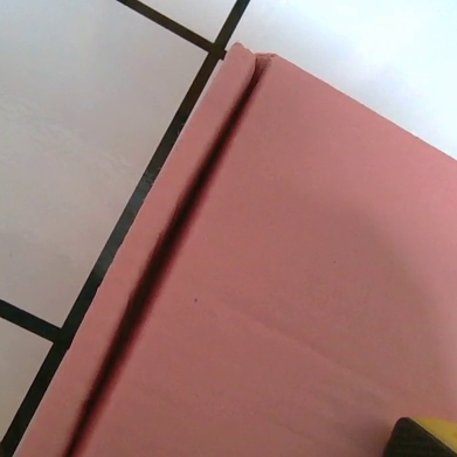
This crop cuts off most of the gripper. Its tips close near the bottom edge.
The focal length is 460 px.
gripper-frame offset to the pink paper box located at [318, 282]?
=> right 2.7 centimeters, then up 2.6 centimeters, then forward 1.9 centimeters
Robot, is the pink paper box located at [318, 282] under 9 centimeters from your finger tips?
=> yep
